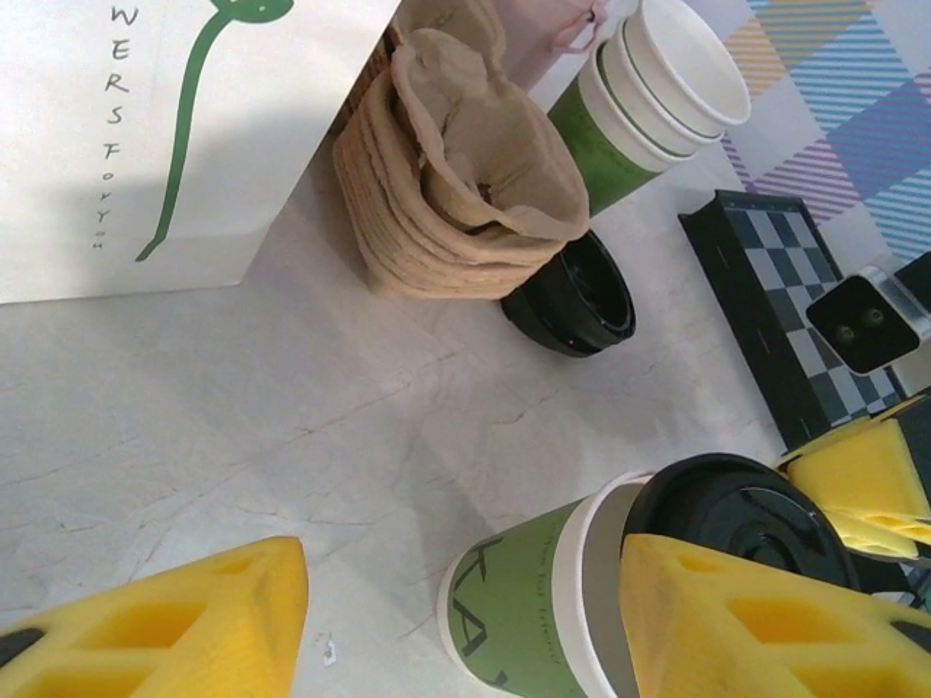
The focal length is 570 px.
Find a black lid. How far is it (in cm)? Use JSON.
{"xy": [722, 502], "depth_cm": 18.3}
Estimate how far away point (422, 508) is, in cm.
27.6
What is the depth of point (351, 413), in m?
0.276
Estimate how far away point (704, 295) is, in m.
0.502
